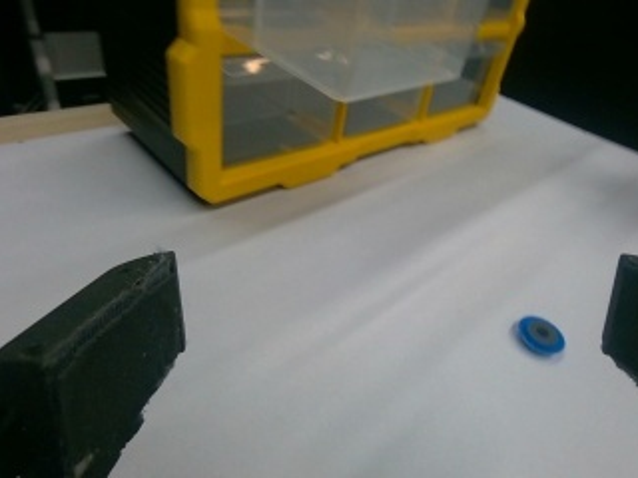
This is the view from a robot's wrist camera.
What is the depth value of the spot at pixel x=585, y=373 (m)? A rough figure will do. 0.24 metres
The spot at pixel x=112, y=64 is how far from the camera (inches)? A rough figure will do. 13 inches
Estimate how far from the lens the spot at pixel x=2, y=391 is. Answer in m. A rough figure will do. 0.06 metres
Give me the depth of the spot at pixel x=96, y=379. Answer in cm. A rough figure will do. 6 centimetres
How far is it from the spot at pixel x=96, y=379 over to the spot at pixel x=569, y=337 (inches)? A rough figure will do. 11 inches
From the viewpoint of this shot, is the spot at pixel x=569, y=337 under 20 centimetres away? No
